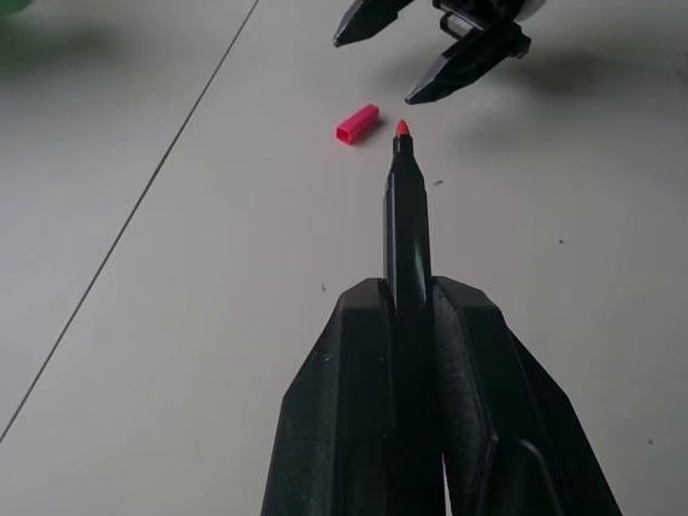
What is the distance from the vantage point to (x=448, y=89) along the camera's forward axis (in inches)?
10.23

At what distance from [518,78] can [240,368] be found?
25.7cm

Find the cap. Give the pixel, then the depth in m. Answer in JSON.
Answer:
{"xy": [359, 123], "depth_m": 0.272}

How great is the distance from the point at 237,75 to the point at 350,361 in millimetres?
275

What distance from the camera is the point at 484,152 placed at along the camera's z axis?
26.9cm

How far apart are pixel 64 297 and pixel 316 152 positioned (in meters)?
0.142

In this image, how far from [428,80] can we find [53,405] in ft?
0.745

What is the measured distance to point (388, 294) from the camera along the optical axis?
92 millimetres

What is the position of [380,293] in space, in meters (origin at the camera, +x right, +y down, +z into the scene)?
(0.006, 0.006, 0.085)

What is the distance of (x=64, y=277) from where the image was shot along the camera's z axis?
20.7 centimetres

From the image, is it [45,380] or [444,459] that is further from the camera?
[45,380]

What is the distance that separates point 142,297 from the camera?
0.204 m

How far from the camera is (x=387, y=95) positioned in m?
0.296

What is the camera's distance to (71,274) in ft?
0.682

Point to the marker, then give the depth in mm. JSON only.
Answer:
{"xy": [407, 217], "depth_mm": 104}

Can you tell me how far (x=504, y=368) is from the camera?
0.065m

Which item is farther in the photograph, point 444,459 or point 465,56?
point 465,56

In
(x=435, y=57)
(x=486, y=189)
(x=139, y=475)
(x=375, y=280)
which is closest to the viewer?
(x=375, y=280)

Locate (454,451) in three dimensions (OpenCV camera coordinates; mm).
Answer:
(16, 28, 68)
